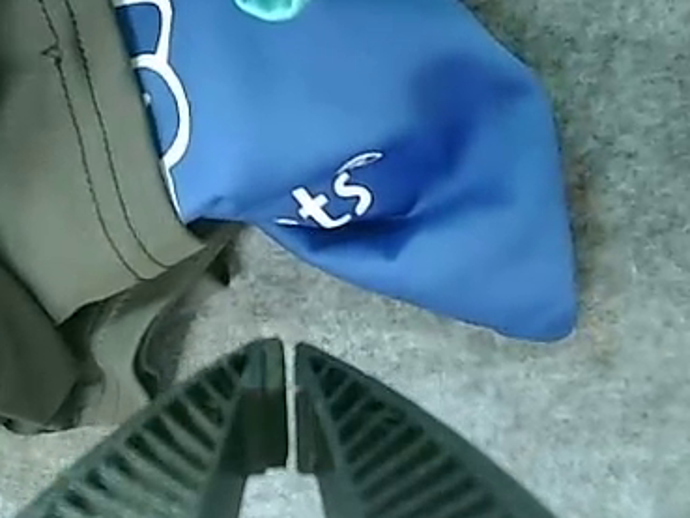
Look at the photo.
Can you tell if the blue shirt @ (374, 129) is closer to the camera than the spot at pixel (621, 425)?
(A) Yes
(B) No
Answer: (A) Yes
